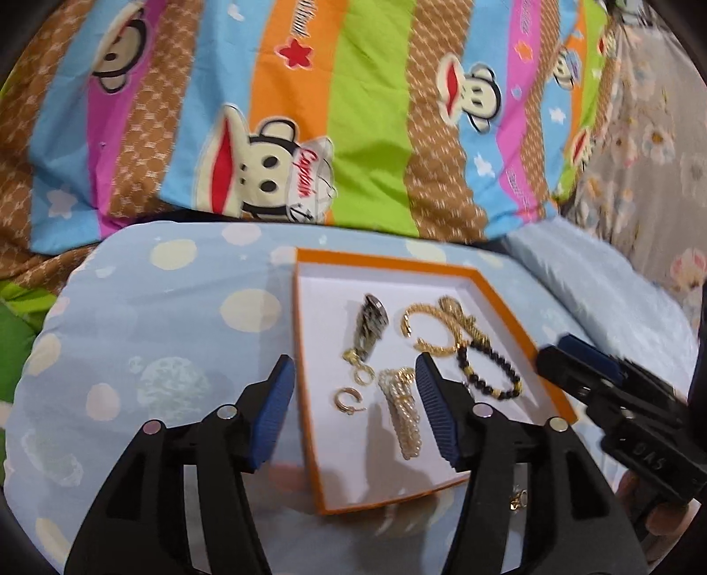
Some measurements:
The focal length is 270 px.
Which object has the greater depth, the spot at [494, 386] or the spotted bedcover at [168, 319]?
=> the spot at [494, 386]
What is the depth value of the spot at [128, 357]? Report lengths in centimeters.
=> about 13.7 centimetres
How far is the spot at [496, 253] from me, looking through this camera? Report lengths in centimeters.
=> about 47.9 centimetres
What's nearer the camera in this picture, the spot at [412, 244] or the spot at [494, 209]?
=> the spot at [412, 244]
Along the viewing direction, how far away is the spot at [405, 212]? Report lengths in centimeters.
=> about 45.0 centimetres
